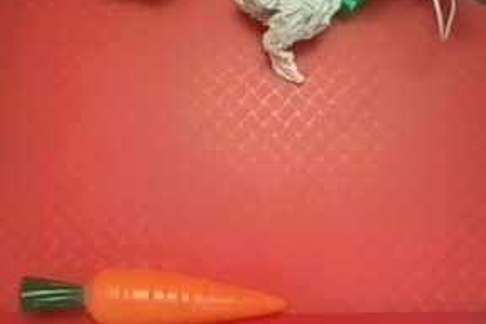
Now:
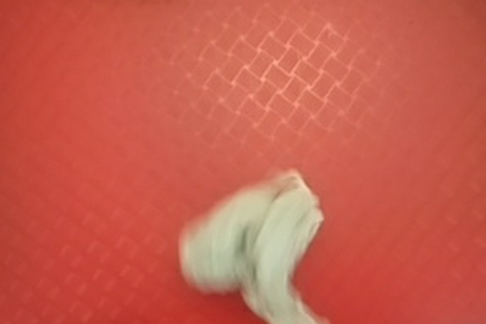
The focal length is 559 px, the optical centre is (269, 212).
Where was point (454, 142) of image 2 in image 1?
[361, 148]
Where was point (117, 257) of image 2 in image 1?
[86, 199]
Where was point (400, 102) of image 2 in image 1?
[322, 111]
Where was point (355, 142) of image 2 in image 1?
[282, 137]
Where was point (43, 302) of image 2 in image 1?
[23, 226]
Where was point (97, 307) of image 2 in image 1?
[64, 236]
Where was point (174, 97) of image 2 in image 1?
[150, 84]
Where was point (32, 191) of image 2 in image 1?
[31, 140]
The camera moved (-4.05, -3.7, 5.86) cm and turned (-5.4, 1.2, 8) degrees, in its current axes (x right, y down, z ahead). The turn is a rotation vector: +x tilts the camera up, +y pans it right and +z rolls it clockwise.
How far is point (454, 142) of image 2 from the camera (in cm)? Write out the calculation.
Same point in image 1: (361, 148)
Lens distortion: small
Corrected for the turn = (361, 148) rotated by (5.4, -1.2, -8) degrees = (337, 83)
Parallax in x = 337 - 454 = -117 px
Pixels from centre = 337 - 269 = 68 px
Depth = (focal length * move right - pixels from centre * move ahead) / parallax = (559 * (-4.05) - 68 * 5.86) / (-117) = (-2263.95 - 398.48) / (-117) = -2662.43 / (-117) = 22.8 cm
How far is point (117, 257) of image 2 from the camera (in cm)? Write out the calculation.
Same point in image 1: (86, 199)
Lens distortion: small
Corrected for the turn = (86, 199) rotated by (5.4, -1.2, -8) degrees = (68, 173)
Parallax in y = 173 - 257 = -84 px
Pixels from centre = 173 - 212 = -39 px
Depth = (focal length * move down - pixels from centre * move ahead) / parallax = (559 * (-3.7) - (-39) * 5.86) / (-84) = (-2068.3 - (-228.54)) / (-84) = -1839.76 / (-84) = 21.9 cm
